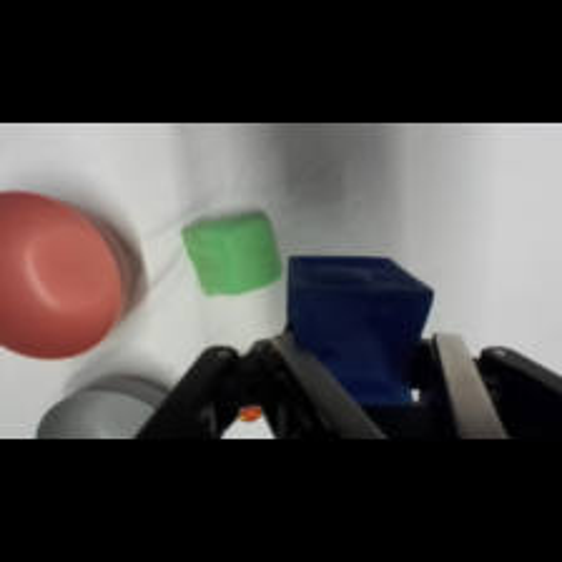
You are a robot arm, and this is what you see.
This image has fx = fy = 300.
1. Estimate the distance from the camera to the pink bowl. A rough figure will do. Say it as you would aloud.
fourteen inches
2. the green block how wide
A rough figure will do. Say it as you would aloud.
four inches
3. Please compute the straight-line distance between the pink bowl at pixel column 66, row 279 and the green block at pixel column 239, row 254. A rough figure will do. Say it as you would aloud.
nine inches
